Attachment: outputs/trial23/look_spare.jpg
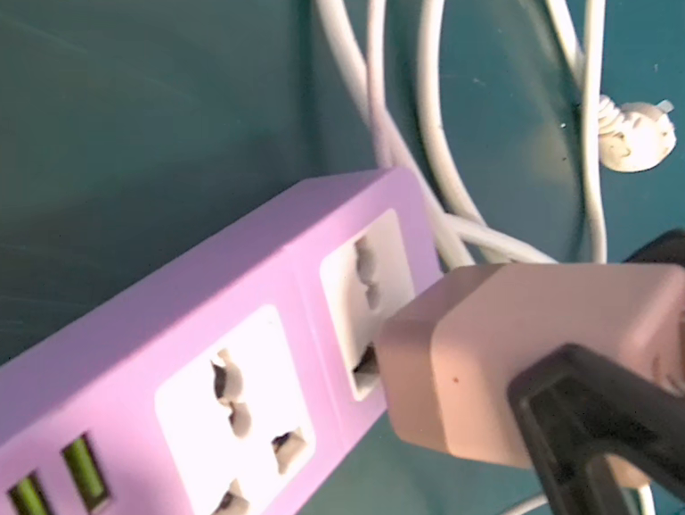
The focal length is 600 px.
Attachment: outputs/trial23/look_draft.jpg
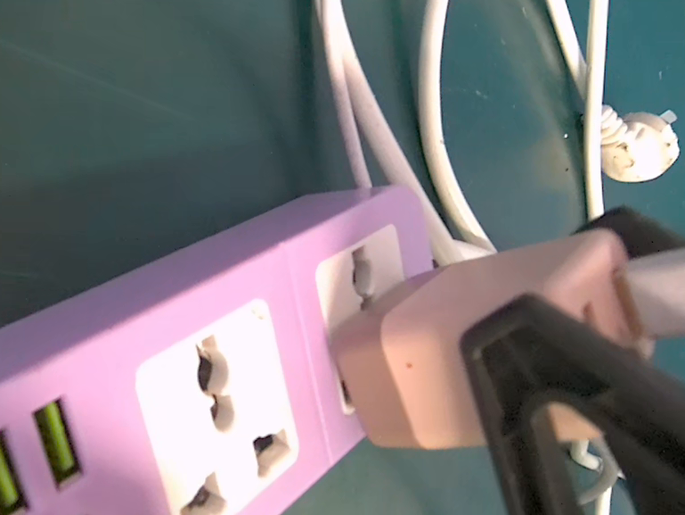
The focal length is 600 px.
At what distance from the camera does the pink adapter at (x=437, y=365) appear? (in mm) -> 122 mm
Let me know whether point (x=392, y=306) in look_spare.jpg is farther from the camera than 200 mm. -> nope
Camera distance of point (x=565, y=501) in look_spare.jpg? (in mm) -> 115 mm
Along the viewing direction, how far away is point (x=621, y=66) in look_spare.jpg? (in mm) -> 418 mm
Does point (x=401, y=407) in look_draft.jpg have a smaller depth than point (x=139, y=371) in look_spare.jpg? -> nope
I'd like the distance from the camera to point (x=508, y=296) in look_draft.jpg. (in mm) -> 115 mm
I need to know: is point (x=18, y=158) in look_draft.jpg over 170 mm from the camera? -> nope
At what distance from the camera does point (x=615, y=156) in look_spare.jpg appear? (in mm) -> 356 mm
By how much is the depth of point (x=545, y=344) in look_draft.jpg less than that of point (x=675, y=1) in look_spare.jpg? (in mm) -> 413 mm
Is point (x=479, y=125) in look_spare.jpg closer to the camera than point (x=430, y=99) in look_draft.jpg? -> nope
